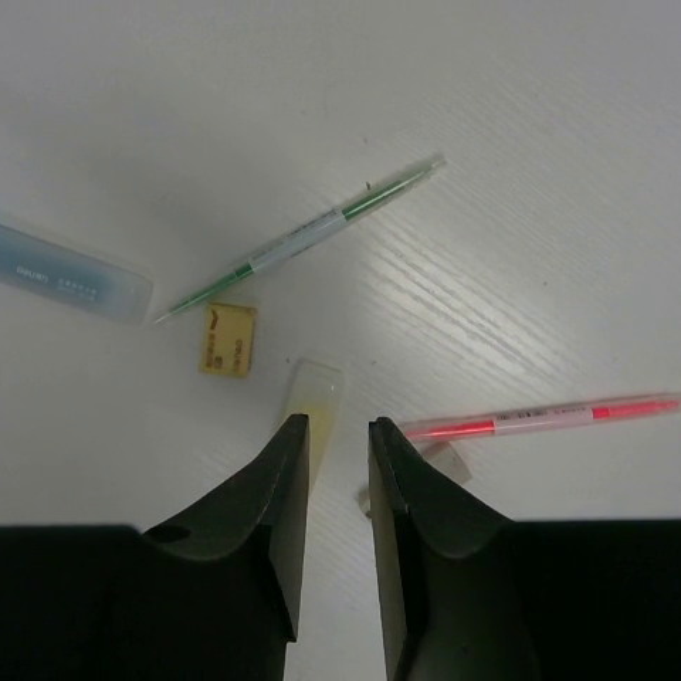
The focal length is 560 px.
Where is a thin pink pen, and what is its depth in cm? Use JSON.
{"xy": [575, 414], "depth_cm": 27.1}
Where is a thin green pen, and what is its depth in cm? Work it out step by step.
Location: (327, 226)
Endpoints: (168, 310), (444, 161)
Span in pixels = √((444 - 168)² + (310 - 161)²) = 314 px
True span ≈ 14.6 cm
Distance = focal length × true span / span in pixels = 560 × 14.6 / 314 = 26.0 cm
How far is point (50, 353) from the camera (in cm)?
26.7
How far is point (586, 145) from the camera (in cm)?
25.6
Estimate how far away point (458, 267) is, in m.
0.26
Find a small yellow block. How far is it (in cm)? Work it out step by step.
Location: (229, 325)
Endpoints: (224, 375), (232, 305)
Span in pixels = √((232 - 224)² + (375 - 305)²) = 70 px
True span ≈ 3.3 cm
Distance = focal length × true span / span in pixels = 560 × 3.3 / 70 = 26.4 cm
